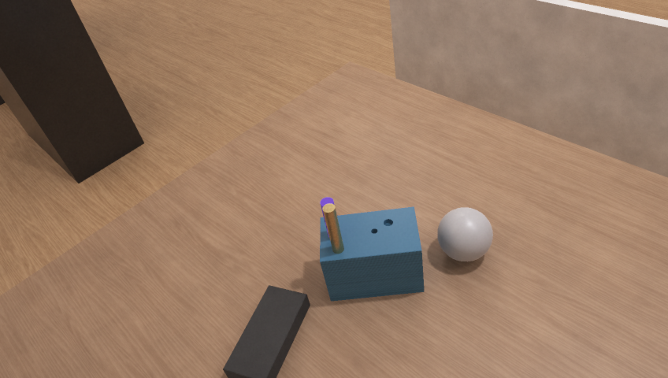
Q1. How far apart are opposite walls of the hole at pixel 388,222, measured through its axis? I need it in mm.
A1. 11

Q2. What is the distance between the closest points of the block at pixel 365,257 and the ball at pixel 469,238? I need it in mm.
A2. 25

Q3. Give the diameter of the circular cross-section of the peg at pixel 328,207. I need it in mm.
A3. 13

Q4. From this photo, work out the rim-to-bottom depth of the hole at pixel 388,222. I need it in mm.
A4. 6

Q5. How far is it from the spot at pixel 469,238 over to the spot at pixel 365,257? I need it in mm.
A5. 126

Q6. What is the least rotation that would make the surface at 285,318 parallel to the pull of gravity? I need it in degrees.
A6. 90

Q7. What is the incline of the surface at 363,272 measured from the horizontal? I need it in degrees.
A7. 90

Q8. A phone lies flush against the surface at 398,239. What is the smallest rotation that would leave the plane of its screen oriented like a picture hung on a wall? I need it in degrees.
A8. 90

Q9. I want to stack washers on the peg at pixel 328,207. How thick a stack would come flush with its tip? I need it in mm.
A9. 68

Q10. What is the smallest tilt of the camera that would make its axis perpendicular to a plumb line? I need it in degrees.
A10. 43

